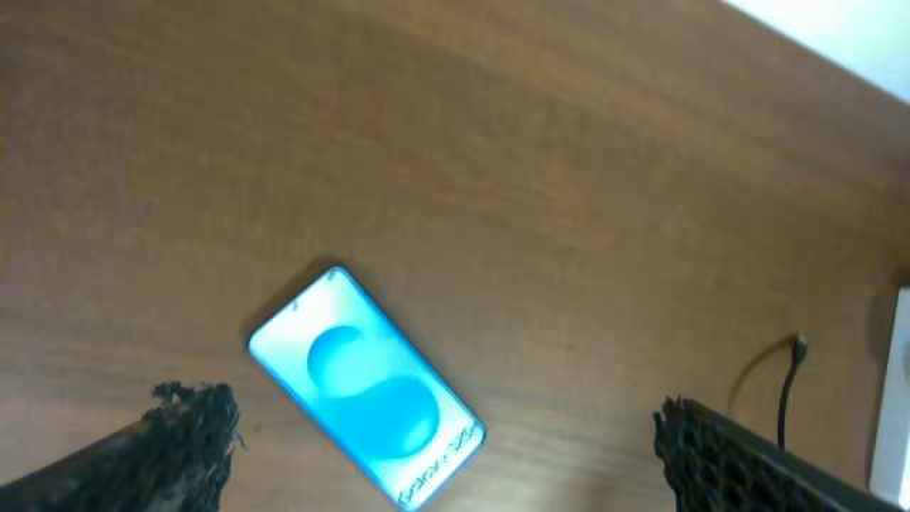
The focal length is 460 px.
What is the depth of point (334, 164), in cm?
30.4
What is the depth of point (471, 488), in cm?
32.2
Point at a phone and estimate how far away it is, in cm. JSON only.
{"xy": [330, 347], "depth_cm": 28.9}
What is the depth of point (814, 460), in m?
0.423
